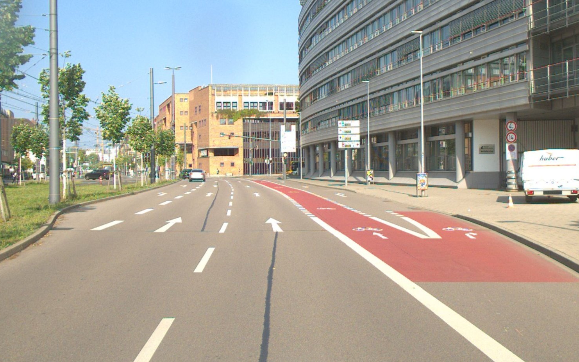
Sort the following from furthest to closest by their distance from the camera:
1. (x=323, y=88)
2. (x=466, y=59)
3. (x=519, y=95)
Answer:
(x=323, y=88) → (x=466, y=59) → (x=519, y=95)

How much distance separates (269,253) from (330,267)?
206 cm

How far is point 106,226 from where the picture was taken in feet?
55.8

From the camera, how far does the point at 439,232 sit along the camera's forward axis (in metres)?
15.8

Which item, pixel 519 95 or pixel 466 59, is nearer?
pixel 519 95

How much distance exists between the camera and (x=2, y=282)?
8.80 m

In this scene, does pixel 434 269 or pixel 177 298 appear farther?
pixel 434 269

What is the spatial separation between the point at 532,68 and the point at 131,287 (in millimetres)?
29066

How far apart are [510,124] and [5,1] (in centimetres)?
2761

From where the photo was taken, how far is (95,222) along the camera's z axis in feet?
60.3

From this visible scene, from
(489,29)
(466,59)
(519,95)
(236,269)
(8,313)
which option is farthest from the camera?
(466,59)

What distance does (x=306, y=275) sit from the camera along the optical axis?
9295 millimetres

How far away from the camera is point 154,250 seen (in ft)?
39.7

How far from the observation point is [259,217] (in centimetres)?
2088

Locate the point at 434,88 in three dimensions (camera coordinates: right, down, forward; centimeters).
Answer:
(1061, -645, 4560)

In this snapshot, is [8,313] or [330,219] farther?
[330,219]

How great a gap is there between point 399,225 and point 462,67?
24197 millimetres

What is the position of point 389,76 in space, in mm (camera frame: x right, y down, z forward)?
(8253, -8201, 51678)

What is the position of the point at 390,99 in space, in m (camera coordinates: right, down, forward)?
(8.30, -6.36, 51.56)

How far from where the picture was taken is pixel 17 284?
8.61m

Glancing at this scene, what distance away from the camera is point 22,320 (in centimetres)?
658

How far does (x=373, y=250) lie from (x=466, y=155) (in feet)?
103

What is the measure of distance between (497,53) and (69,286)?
3189cm
